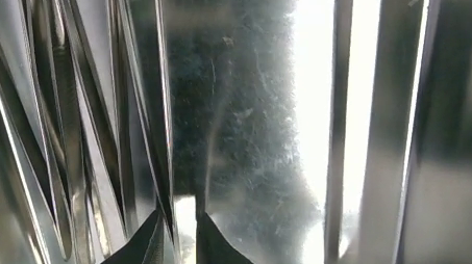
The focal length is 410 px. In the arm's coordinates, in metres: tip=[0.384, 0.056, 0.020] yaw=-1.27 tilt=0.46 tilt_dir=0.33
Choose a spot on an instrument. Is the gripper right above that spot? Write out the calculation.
Instrument: at (173, 210)
Going straight down, the gripper lands at: (179, 214)
Offset right in the picture ≈ -0.003 m
Offset up in the picture ≈ 0.002 m
Picture right, in the arm's axes = (cos(yaw), sin(yaw)) = (cos(-1.27), sin(-1.27)) = (0.296, -0.955)
Picture up, in the arm's axes = (-sin(yaw), cos(yaw)) = (0.955, 0.296)
Move = offset right * picture right + offset up * picture up = -0.003 * (0.296, -0.955) + 0.002 * (0.955, 0.296) = (0.001, 0.003) m
Target = tip + move = (0.384, 0.056) + (0.001, 0.003) = (0.385, 0.059) m
Distance to move = sqrt(0.001^2 + 0.003^2) = 0.003 m
Lined up (within 0.02 m)? 0.003 < 0.02, so yes
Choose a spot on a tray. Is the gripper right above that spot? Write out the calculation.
Tray: at (258, 122)
Going straight down, the gripper lands at: (179, 214)
Offset right in the picture ≈ 0.027 m
Offset up in the picture ≈ 0.037 m
Picture right, in the arm's axes = (cos(yaw), sin(yaw)) = (cos(-1.27), sin(-1.27)) = (0.296, -0.955)
Picture up, in the arm's axes = (-sin(yaw), cos(yaw)) = (0.955, 0.296)
Move = offset right * picture right + offset up * picture up = 0.027 * (0.296, -0.955) + 0.037 * (0.955, 0.296) = (0.043, -0.015) m
Target = tip + move = (0.384, 0.056) + (0.043, -0.015) = (0.427, 0.041) m
Distance to move = sqrt(0.043^2 + (-0.015)^2) = 0.046 m
Lined up (within 0.02 m)? 0.046 >= 0.02, so no
